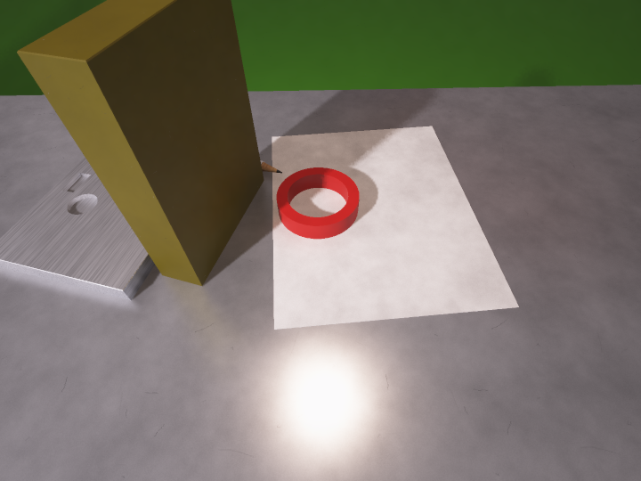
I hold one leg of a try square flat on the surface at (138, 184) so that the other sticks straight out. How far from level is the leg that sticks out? 0°.
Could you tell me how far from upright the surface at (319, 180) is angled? 0°.
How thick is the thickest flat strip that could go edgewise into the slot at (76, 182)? 0.018 m.
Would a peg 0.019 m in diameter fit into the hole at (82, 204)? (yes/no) Yes.
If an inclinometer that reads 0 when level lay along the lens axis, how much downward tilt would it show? 51°.
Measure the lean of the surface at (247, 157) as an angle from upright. 0°.
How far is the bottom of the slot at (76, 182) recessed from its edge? 0.006 m.
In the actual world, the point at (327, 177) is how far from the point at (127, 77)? 0.276 m.
